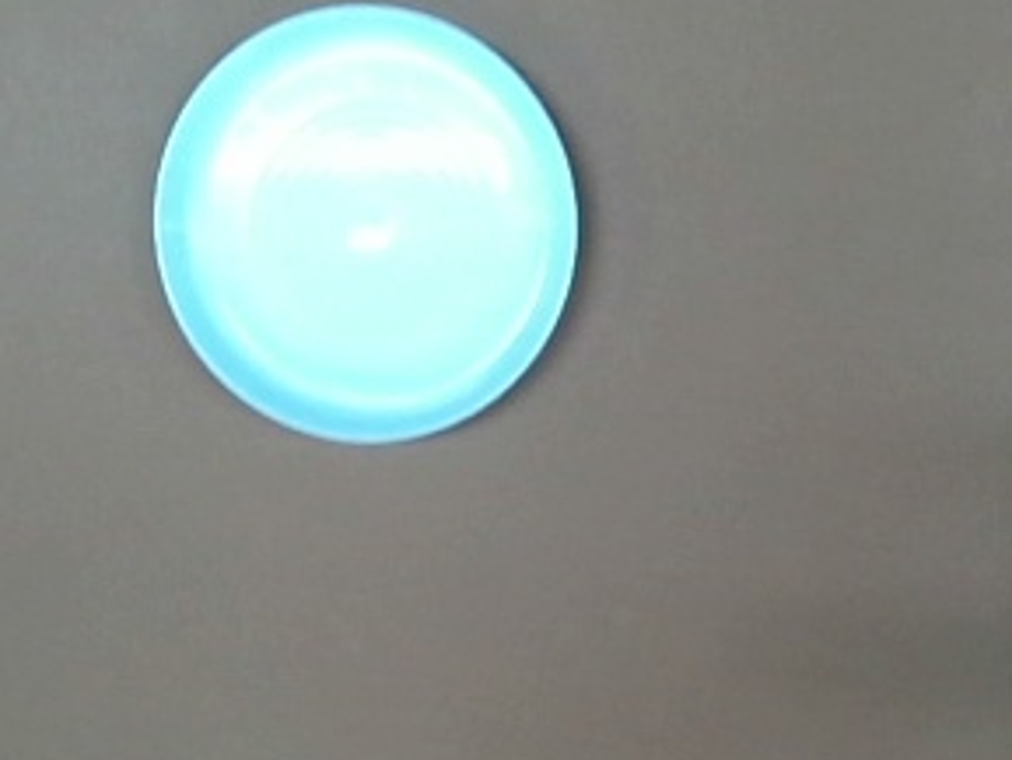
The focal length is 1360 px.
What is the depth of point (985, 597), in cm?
61.6
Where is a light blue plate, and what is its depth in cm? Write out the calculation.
Location: (362, 176)
Endpoints: (212, 70), (519, 378)
Size in the image = √((519 - 212)² + (378 - 70)²) = 435 px
Actual size ≈ 18.6 cm
Depth = focal length · actual size / size in the image = 1360 · 18.6 / 435 = 58.2 cm
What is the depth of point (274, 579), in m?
0.632
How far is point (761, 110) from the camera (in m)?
0.586
